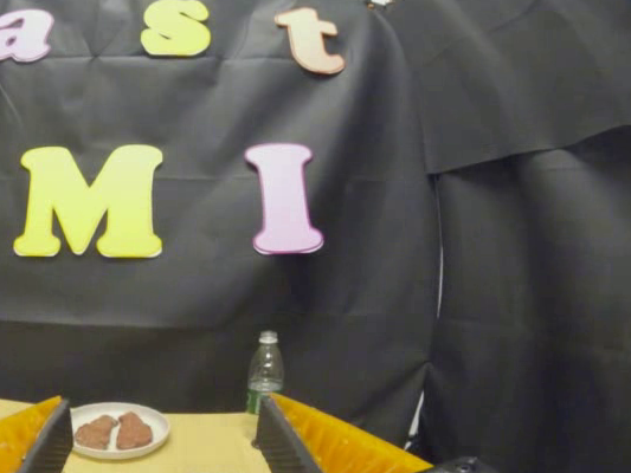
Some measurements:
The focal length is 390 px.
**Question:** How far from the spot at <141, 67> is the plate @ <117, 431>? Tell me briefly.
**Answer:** Somewhere around 991 millimetres.

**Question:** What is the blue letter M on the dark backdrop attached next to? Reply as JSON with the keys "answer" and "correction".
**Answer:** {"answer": "the letter I", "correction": "The M is yellow, not blue."}

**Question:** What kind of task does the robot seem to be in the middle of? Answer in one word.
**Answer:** Reaching

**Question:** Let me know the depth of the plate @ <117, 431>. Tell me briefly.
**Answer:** The depth is 530 millimetres.

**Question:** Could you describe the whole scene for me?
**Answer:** A light wooden-looking table stands in front of a black sheet backdrop decorated with large colourful letters. On the table are a round white dish holding two brownish-red lumps that look like pieces of meat, and a clear bottle with a green label. Two orange and black gripper fingers reach in from the bottom of the view.

